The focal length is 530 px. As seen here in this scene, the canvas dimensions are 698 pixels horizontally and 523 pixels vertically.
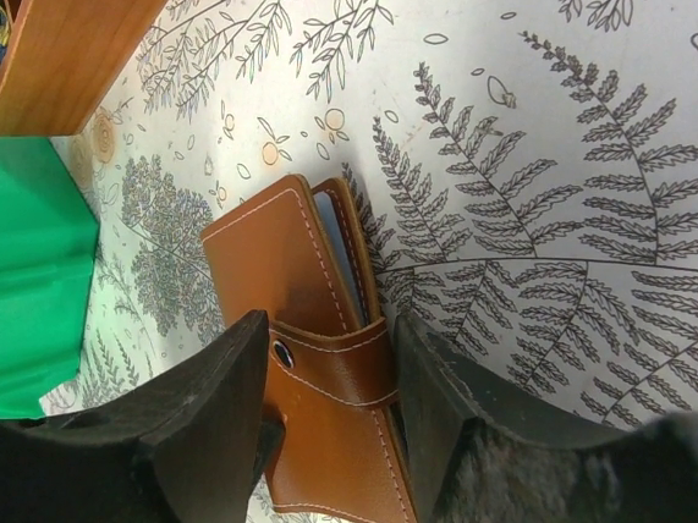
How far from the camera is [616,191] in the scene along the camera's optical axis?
108 millimetres

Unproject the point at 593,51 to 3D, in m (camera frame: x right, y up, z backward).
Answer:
(0.049, 0.042, -0.107)

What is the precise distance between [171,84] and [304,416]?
0.488 ft

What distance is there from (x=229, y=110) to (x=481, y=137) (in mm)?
107

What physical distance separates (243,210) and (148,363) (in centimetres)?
16.4

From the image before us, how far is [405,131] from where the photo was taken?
0.466 feet

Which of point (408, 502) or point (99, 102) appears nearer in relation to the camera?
point (408, 502)

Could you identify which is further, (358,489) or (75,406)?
(75,406)

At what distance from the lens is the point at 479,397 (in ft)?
0.279

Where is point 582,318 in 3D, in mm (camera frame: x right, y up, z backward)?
(51, -13, -118)

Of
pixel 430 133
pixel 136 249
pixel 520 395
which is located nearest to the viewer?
pixel 520 395

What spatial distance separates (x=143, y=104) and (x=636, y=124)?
21.0 cm

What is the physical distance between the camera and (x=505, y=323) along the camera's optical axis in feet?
0.430

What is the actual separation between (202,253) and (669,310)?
177 mm

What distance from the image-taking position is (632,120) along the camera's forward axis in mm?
104

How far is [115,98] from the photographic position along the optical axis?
26.1cm

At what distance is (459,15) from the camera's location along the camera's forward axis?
126 millimetres

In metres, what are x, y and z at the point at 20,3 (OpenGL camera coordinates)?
(-0.135, 0.106, -0.210)

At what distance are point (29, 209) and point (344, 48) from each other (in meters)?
0.225

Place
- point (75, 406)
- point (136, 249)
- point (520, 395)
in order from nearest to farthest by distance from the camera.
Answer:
point (520, 395)
point (136, 249)
point (75, 406)

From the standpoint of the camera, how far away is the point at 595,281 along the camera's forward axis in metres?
0.114

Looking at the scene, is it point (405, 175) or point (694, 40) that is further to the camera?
point (405, 175)

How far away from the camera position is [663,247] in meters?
0.104
